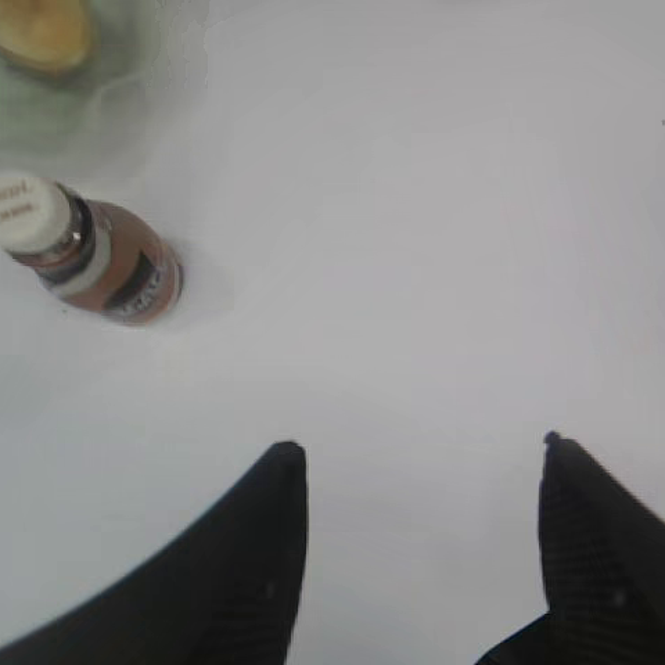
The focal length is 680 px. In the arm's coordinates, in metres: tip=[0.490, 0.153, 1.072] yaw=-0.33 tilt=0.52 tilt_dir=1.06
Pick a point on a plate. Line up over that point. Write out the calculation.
Plate: pixel (121, 97)
Going straight down, the gripper lands at: (366, 430)
Gap right in the picture ~ -0.160 m
Gap up in the picture ~ 0.209 m
Picture right, in the arm's axes = (cos(yaw), sin(yaw)) = (cos(-0.33), sin(-0.33)) = (0.946, -0.324)
Picture up, in the arm's axes = (-sin(yaw), cos(yaw)) = (0.324, 0.946)
Move = gap right * picture right + gap up * picture up = -0.160 * (0.946, -0.324) + 0.209 * (0.324, 0.946) = (-0.084, 0.250) m
New position = tip + move = (0.490, 0.153) + (-0.084, 0.250) = (0.406, 0.403) m
Distance to move = sqrt((-0.084)**2 + 0.250**2) = 0.264 m
Lined up before moving (within 0.02 m)? 0.264 >= 0.02, so no
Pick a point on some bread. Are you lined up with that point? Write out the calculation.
Bread: pixel (31, 32)
Going straight down, the gripper lands at: (366, 430)
Gap right in the picture ~ -0.191 m
Gap up in the picture ~ 0.218 m
Picture right, in the arm's axes = (cos(yaw), sin(yaw)) = (cos(-0.33), sin(-0.33)) = (0.946, -0.324)
Picture up, in the arm's axes = (-sin(yaw), cos(yaw)) = (0.324, 0.946)
Move = gap right * picture right + gap up * picture up = -0.191 * (0.946, -0.324) + 0.218 * (0.324, 0.946) = (-0.110, 0.268) m
New position = tip + move = (0.490, 0.153) + (-0.110, 0.268) = (0.380, 0.421) m
Distance to move = sqrt((-0.110)**2 + 0.268**2) = 0.290 m
Lined up (within 0.02 m)? 0.290 >= 0.02, so no
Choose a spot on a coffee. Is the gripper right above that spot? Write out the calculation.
Coffee: pixel (86, 250)
Going straight down, the gripper lands at: (366, 430)
Gap right in the picture ~ -0.128 m
Gap up in the picture ~ 0.082 m
Picture right, in the arm's axes = (cos(yaw), sin(yaw)) = (cos(-0.33), sin(-0.33)) = (0.946, -0.324)
Picture up, in the arm's axes = (-sin(yaw), cos(yaw)) = (0.324, 0.946)
Move = gap right * picture right + gap up * picture up = -0.128 * (0.946, -0.324) + 0.082 * (0.324, 0.946) = (-0.095, 0.119) m
New position = tip + move = (0.490, 0.153) + (-0.095, 0.119) = (0.395, 0.272) m
Distance to move = sqrt((-0.095)**2 + 0.119**2) = 0.152 m
Lined up (within 0.02 m)? 0.152 >= 0.02, so no
